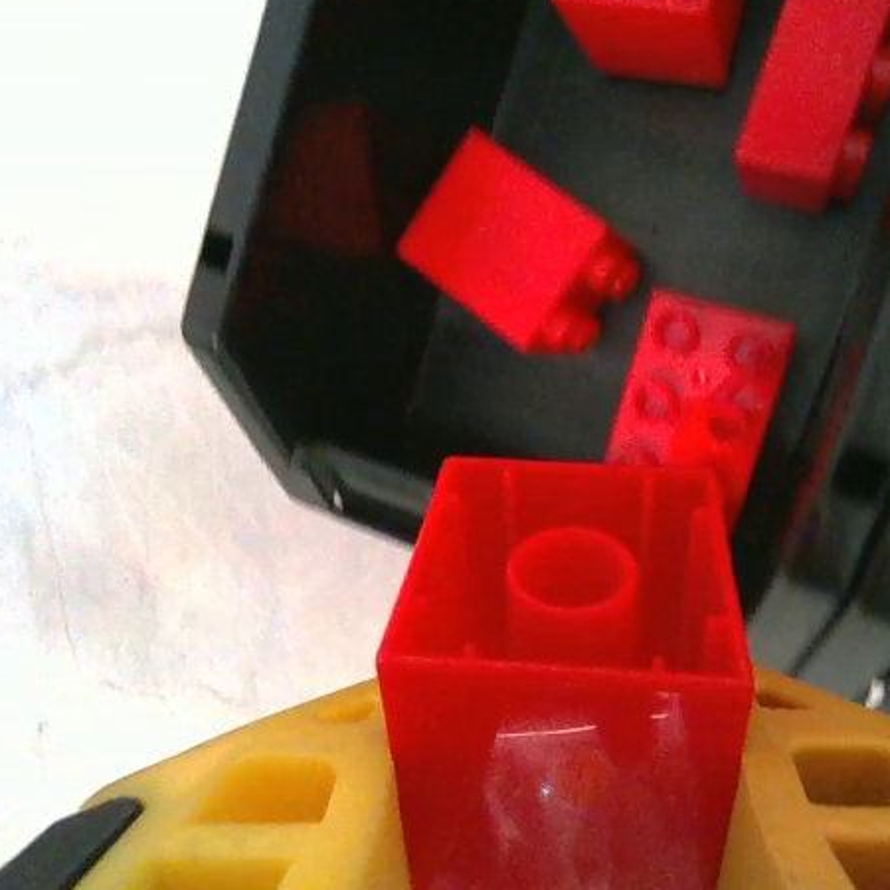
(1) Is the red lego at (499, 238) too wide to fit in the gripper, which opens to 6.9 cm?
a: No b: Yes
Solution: a: No
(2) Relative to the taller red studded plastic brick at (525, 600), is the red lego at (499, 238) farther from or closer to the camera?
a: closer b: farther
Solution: b: farther
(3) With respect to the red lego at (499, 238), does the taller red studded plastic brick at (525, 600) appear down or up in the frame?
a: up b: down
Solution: b: down
